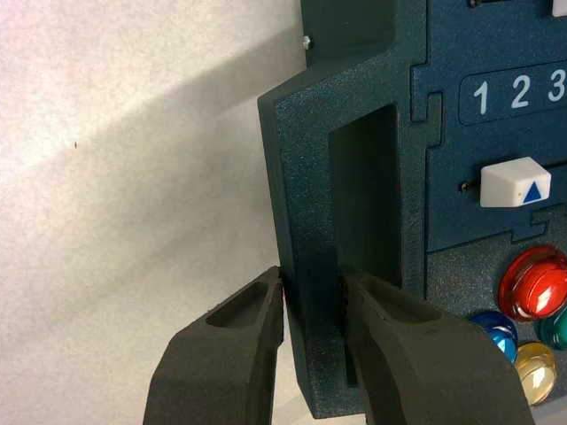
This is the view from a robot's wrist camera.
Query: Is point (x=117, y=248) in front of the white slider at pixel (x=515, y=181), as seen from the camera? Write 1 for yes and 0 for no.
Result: 0
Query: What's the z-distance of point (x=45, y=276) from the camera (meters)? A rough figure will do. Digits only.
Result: 0.18
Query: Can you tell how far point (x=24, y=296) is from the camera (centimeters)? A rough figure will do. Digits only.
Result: 18
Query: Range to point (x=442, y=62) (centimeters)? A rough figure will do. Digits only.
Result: 11
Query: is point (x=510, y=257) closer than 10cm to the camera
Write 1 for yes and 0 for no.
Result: 0
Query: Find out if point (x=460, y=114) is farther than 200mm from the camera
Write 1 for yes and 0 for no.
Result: 0
